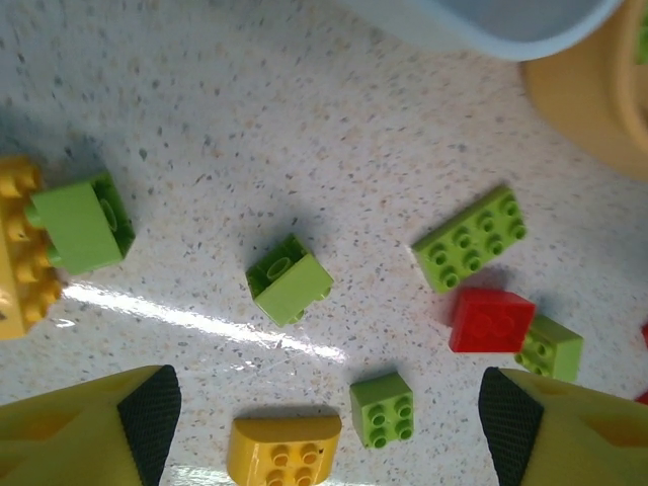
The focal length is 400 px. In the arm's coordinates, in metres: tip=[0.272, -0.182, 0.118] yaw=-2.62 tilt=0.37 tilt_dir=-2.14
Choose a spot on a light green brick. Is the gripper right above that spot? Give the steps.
Light green brick: at (289, 278)
Spot straight below the gripper: (257, 250)
Error right in the image ≈ 0.008 m
Error up in the image ≈ -0.004 m
Image right, in the arm's axes = (cos(yaw), sin(yaw)) = (cos(-2.62), sin(-2.62)) = (-0.867, -0.498)
Image up, in the arm's axes = (-sin(yaw), cos(yaw)) = (0.498, -0.867)
Move = error right * image right + error up * image up = 0.008 * (-0.867, -0.498) + (-0.004) * (0.498, -0.867) = (-0.009, -0.001) m
Goal = tip + move = (0.272, -0.182) + (-0.009, -0.001) = (0.263, -0.183) m
Distance to move = sqrt((-0.009)^2 + (-0.001)^2) = 0.009 m
Lined up (within 0.02 m)? 0.009 < 0.02, so yes
